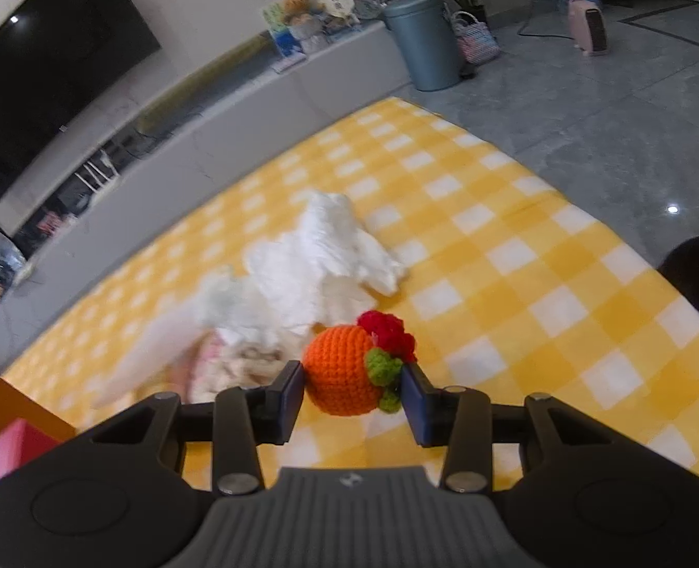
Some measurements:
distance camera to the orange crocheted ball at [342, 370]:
12.6 centimeters.
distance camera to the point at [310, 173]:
43.7 centimeters.
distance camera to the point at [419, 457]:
18.8 centimeters.
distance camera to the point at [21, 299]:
155.6 centimeters.
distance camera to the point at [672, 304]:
17.0 centimeters.
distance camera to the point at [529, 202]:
26.7 centimeters.
